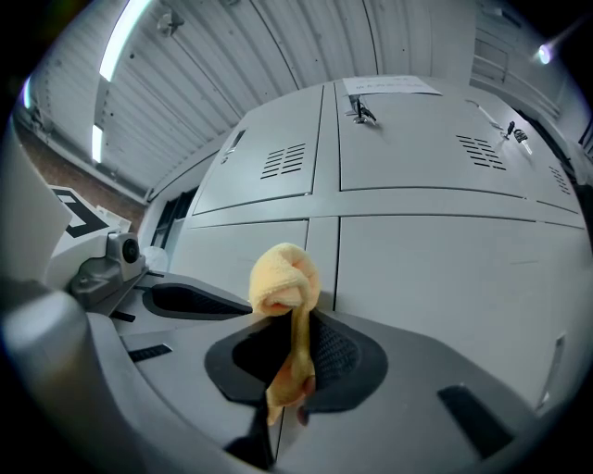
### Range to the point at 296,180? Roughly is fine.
Roughly 17 cm from the viewpoint.

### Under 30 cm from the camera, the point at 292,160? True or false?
true

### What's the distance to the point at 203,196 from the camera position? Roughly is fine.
Depth: 26 cm.

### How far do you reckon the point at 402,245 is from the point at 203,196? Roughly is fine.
I'd say 34 cm.

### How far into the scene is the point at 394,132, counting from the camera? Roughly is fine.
Looks like 14 cm.

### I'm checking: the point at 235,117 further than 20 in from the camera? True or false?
true

